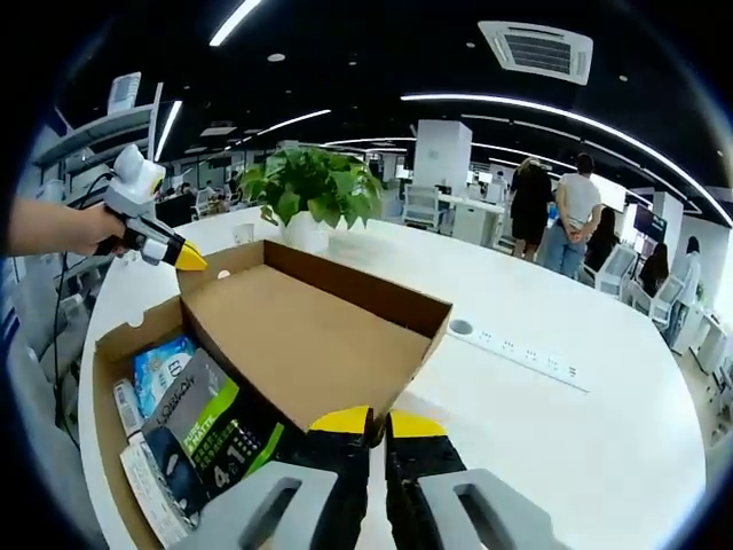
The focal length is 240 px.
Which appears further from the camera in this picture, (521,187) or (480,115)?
(480,115)

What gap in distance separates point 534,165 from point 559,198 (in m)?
0.609

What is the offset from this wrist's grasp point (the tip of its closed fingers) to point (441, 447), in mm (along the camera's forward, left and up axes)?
(-56, -12, 1)

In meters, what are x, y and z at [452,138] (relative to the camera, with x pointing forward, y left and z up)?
(4.345, -1.684, 3.480)

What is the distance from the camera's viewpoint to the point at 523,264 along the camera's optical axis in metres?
0.746

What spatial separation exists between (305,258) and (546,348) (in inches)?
16.16

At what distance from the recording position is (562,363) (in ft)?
0.984

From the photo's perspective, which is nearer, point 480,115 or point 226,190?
point 480,115

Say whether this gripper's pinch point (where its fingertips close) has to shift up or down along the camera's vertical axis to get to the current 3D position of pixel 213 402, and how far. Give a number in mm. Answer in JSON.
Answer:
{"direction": "down", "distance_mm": 28}

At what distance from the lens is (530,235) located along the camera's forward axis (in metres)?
2.162

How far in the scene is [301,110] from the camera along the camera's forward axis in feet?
12.818

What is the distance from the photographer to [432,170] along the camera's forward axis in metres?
4.818

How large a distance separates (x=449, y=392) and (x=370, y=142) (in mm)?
6597

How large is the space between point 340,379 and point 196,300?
8.42 inches

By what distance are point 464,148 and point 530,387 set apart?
5.900 m

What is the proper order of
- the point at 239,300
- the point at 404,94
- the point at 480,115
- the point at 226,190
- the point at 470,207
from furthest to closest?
the point at 226,190
the point at 480,115
the point at 404,94
the point at 470,207
the point at 239,300

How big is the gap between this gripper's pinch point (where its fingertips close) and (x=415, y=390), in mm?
155

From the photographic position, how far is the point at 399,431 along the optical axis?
84mm

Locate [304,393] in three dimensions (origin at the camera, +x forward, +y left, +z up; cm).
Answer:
(15.5, 5.1, -6.9)

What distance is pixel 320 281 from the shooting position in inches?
11.30

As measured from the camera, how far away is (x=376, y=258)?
0.654m

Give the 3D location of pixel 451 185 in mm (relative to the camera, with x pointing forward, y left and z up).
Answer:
(4786, -1661, 2442)

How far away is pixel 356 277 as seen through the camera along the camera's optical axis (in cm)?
25.7

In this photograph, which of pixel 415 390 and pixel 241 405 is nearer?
pixel 241 405

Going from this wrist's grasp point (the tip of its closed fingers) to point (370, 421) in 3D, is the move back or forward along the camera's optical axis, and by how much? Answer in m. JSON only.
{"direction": "back", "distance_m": 0.029}

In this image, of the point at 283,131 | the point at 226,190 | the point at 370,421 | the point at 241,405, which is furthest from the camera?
the point at 283,131

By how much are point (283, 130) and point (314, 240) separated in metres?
6.645
